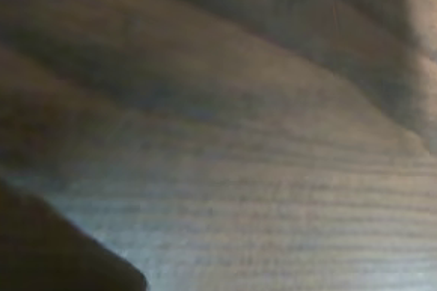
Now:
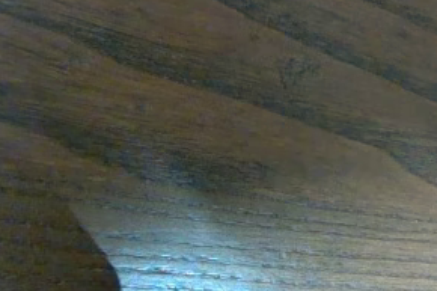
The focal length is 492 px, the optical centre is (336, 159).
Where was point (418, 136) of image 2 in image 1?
[384, 72]
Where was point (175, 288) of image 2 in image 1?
[155, 226]
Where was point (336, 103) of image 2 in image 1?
[320, 34]
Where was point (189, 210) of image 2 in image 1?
[174, 141]
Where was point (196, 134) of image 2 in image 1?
[186, 59]
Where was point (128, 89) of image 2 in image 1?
[116, 1]
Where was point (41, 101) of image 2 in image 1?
[10, 7]
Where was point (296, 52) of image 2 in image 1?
out of view
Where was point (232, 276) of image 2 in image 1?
[210, 211]
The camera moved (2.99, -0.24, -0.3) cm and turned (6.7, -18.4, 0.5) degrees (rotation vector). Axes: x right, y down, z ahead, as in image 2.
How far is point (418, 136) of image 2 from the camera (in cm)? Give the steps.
In image 1: (384, 72)
Lens distortion: small
With the camera's turn undone = (384, 72) rotated by (-6.7, 18.4, -0.5) degrees = (552, 125)
Disparity in x = 552 - 418 = 134 px
Pixels from centre = 552 - 336 = 216 px
Depth = (focal length · move right - pixels from centre · move ahead) / disparity = (492 · 2.99 - 216 · (-0.3)) / 134 = (1471.08 - (-64.8)) / 134 = 1535.88 / 134 = 11.5 cm
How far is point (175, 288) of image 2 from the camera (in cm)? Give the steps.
In image 1: (155, 226)
Lens distortion: small
With the camera's turn undone = (155, 226) rotated by (-6.7, 18.4, -0.5) degrees = (319, 281)
Disparity in x = 319 - 175 = 144 px
Pixels from centre = 319 - 336 = -17 px
Depth = (focal length · move right - pixels from centre · move ahead) / disparity = (492 · 2.99 - (-17) · (-0.3)) / 144 = (1471.08 - 5.1) / 144 = 1465.98 / 144 = 10.2 cm
